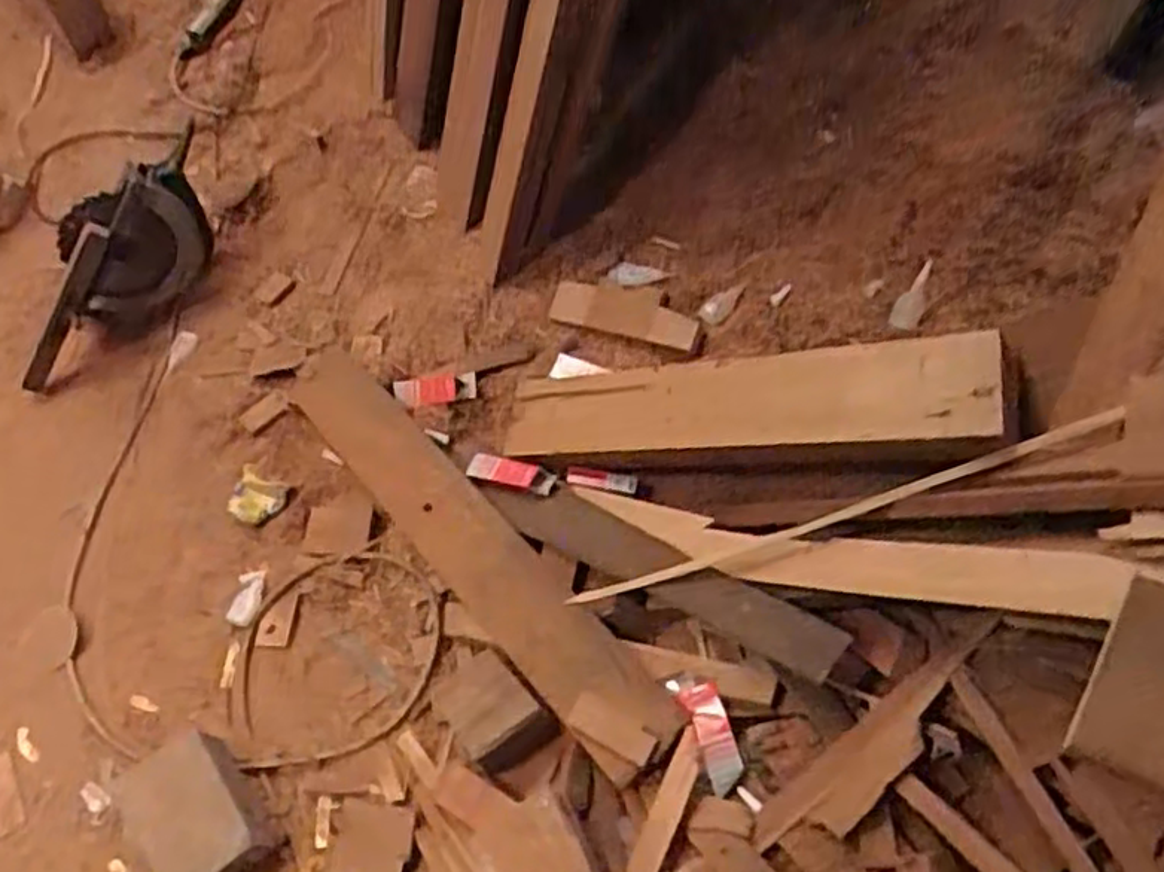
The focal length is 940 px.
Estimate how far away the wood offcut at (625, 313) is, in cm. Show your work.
Edges: (553, 296), (702, 331)
Real span ≈ 22.7 cm
Apparent span = √((702 - 553)² + (331 - 296)²) = 153 px
Depth = focal length × real span / apparent span = 940 × 22.7 / 153 = 139.5 cm
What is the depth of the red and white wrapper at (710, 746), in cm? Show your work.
Edges: (689, 682), (731, 791)
Real span ≈ 13.1 cm
Apparent span = √((731 - 689)² + (791 - 682)²) = 117 px
Depth = focal length × real span / apparent span = 940 × 13.1 / 117 = 105.2 cm
